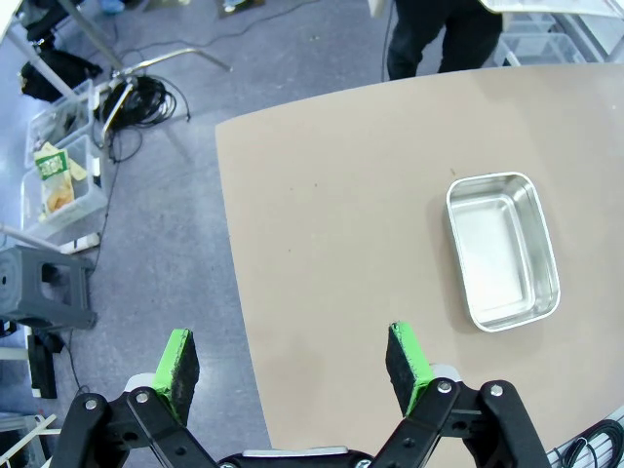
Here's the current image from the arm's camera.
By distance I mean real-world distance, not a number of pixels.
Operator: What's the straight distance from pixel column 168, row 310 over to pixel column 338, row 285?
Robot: 119.5 centimeters
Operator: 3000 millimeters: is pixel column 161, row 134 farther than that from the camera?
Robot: no
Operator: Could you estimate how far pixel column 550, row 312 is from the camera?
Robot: 35.4 centimeters
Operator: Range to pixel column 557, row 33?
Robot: 142.7 centimeters
